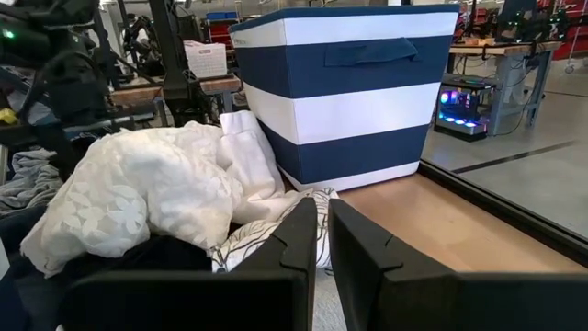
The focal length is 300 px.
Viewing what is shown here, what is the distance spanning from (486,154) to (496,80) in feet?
3.158

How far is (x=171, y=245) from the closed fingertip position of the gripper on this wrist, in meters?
0.261

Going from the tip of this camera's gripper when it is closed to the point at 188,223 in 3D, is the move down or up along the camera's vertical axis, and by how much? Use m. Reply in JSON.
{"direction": "down", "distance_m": 0.036}

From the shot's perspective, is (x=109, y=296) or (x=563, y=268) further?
(x=563, y=268)

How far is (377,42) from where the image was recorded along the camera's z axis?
0.391m

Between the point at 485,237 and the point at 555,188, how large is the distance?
8.321ft

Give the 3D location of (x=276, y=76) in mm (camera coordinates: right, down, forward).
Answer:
(-24, -122, 410)

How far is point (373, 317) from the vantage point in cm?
6.4

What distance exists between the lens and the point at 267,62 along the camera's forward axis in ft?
1.380

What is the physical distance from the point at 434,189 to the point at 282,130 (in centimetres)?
26.2

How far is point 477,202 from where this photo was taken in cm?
42.9

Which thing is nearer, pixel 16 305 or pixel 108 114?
pixel 16 305

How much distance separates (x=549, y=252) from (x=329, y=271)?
249 mm

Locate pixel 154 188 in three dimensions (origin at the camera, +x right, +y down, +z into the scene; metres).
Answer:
(-0.126, 0.021, 0.269)

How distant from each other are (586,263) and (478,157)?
9.625ft

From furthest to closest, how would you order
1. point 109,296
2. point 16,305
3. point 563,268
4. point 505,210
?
point 505,210, point 563,268, point 16,305, point 109,296

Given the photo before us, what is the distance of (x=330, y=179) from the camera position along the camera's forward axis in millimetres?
470

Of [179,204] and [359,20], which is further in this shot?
[359,20]

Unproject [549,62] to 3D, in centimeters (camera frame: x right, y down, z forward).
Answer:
(290.9, -117.4, 333.8)

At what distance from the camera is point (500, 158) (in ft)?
9.092

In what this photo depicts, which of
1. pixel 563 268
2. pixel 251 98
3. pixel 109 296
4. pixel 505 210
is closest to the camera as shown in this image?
pixel 109 296

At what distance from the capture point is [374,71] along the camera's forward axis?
1.351 feet

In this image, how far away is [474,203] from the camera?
1.413ft

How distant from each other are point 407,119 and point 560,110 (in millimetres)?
4902

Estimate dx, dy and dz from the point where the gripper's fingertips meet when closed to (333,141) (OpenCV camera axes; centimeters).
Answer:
(4.8, -5.5, 33.2)

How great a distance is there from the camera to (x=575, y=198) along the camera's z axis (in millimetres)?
2076

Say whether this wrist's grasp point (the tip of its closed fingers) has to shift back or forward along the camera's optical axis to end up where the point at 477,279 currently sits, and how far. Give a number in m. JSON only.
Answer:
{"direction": "back", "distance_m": 0.075}
